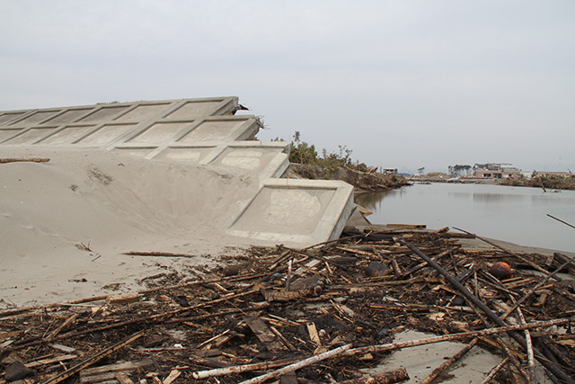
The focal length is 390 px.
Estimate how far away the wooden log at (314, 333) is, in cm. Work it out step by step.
Endpoints: (310, 322), (317, 347)
Physical span ≈ 27.1 cm
Apparent span = sqrt((317 - 310)^2 + (347 - 322)^2) = 26 px
Depth = focal length * physical span / apparent span = 390 * 27.1 / 26 = 406.5 cm
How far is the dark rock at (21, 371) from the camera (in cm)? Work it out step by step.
Endpoints: (4, 378), (34, 372)
Physical span ≈ 24.0 cm
Apparent span = sqrt((34 - 4)^2 + (378 - 372)^2) = 31 px
Depth = focal length * physical span / apparent span = 390 * 24.0 / 31 = 301.9 cm
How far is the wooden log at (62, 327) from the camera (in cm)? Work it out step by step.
Endpoints: (48, 339), (77, 313)
Physical span ≈ 40.5 cm
Apparent span = sqrt((77 - 48)^2 + (339 - 313)^2) = 39 px
Depth = focal length * physical span / apparent span = 390 * 40.5 / 39 = 405.0 cm
